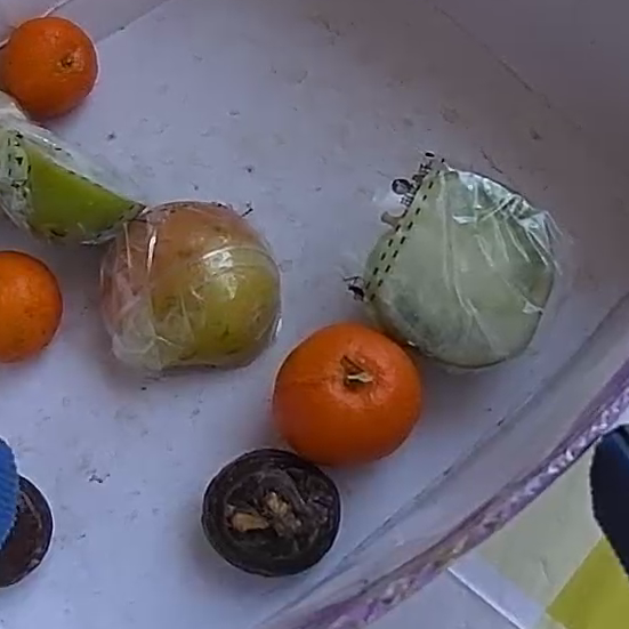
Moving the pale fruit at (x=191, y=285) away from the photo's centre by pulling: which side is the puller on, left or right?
Left.
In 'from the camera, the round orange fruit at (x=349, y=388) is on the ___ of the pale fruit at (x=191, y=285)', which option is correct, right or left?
Right.
